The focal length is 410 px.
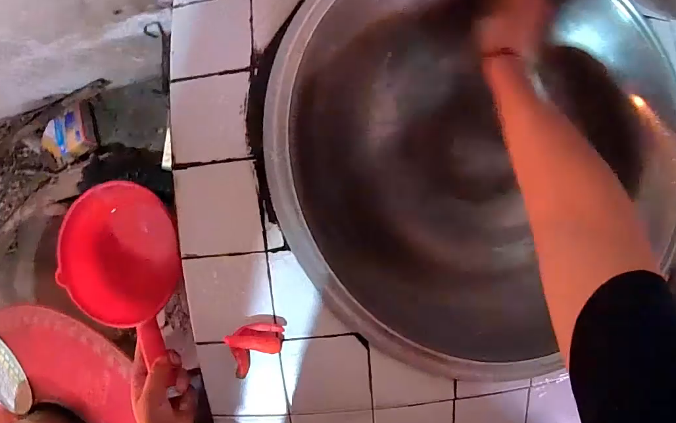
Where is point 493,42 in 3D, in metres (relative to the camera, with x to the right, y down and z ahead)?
(0.213, -0.238, 0.501)

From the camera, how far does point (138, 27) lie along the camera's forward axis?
82.1cm

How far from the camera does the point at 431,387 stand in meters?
0.436

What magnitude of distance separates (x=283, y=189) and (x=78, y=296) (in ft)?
1.054

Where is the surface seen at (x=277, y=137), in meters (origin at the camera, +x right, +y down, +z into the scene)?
(-0.064, -0.078, 0.422)

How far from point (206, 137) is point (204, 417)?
1.084 feet

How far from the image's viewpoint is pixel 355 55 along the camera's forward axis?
46.6 centimetres

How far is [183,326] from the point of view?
44.3 centimetres

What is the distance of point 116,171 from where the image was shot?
45.72 inches

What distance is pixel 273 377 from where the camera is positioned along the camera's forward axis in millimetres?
441

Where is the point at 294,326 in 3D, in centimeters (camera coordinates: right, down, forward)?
(-4.8, 12.6, 43.2)

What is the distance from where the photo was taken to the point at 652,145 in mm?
446

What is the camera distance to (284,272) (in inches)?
16.95

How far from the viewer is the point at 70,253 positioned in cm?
45.1
